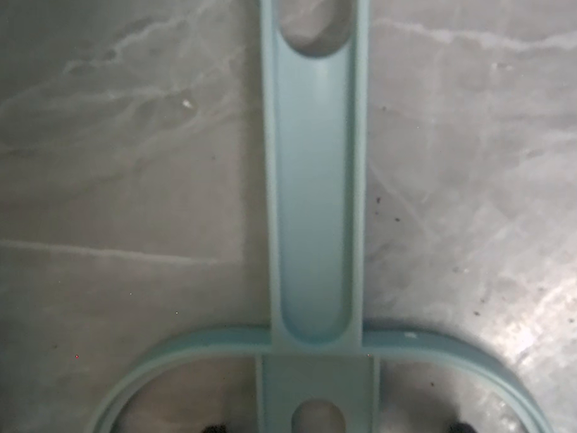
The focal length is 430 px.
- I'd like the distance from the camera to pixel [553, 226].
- about 81 millimeters
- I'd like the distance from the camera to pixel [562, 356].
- about 86 millimeters
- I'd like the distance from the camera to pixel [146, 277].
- about 97 millimeters
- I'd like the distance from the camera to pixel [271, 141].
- about 81 millimeters
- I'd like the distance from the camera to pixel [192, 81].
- about 87 millimeters
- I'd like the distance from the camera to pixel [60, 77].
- about 91 millimeters
